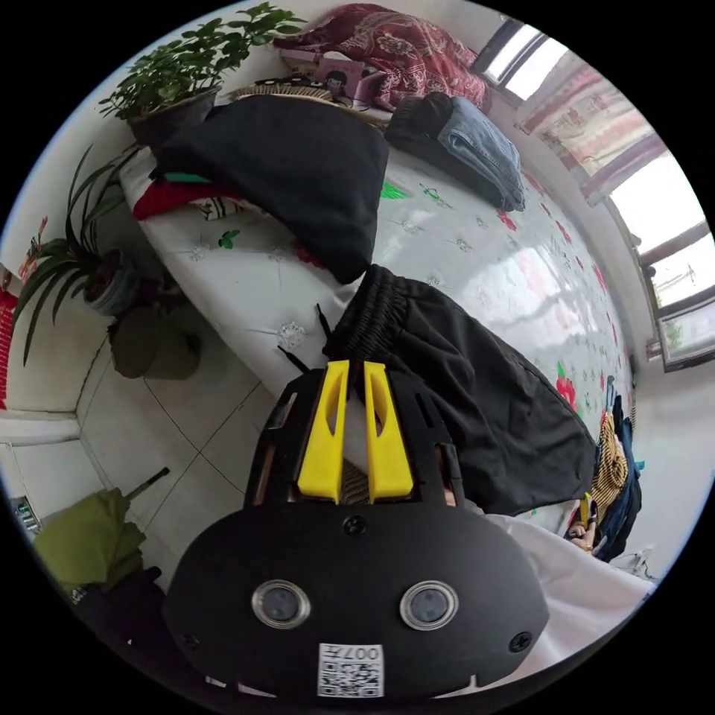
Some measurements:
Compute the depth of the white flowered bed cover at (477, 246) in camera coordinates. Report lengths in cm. 28.5 cm.
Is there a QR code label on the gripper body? Yes, there is one
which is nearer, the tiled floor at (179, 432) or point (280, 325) Point (280, 325).
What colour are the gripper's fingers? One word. Yellow
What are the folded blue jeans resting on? the flowered table cover
